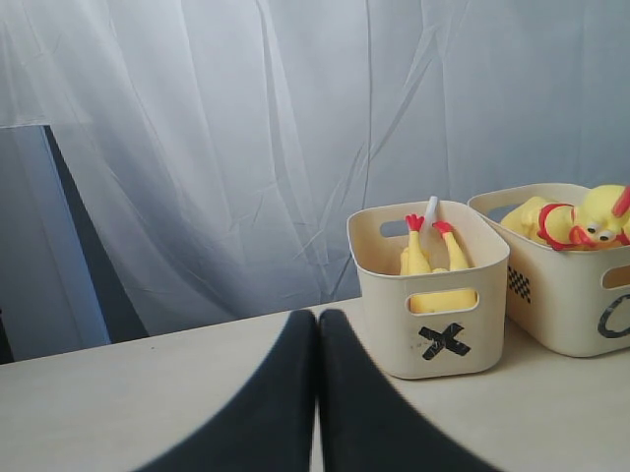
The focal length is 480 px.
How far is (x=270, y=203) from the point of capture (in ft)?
2.90

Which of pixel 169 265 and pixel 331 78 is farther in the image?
pixel 169 265

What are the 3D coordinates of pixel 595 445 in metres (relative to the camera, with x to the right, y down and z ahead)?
(0.265, 0.219, 0.461)

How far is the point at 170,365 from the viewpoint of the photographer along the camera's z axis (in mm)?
671

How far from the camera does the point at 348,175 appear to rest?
0.87 m

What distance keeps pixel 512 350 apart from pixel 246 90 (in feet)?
1.82

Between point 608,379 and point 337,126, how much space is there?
52.9 cm

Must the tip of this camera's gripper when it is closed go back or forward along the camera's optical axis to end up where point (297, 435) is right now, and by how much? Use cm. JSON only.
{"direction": "back", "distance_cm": 5.3}

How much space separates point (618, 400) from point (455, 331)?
0.17 meters

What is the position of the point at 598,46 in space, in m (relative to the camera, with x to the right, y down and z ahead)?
(0.491, -0.288, 0.844)

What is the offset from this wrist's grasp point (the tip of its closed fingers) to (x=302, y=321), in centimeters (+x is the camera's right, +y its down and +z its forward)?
(-0.4, -0.8, -1.1)

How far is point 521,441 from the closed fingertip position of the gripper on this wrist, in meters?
0.45

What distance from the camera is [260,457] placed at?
0.06 m

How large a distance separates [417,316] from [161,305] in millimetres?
642

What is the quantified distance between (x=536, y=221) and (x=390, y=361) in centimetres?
24.4

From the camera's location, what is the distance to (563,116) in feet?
2.89

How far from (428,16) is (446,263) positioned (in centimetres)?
40.2

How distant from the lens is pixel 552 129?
2.911ft

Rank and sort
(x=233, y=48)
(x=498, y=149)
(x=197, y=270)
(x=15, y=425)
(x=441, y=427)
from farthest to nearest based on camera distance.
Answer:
(x=197, y=270)
(x=498, y=149)
(x=233, y=48)
(x=15, y=425)
(x=441, y=427)

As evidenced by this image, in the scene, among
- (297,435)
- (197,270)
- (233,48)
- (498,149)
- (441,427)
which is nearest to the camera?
(297,435)

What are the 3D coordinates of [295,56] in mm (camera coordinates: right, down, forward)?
(-29, -256, 791)

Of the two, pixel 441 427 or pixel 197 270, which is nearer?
pixel 441 427

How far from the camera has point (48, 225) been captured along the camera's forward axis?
0.92m

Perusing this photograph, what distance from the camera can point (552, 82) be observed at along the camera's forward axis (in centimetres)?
85.7

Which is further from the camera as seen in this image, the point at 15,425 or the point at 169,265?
the point at 169,265

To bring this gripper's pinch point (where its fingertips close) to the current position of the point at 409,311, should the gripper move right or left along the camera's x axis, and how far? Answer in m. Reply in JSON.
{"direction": "right", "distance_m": 0.106}

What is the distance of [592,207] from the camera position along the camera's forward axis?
0.53 metres
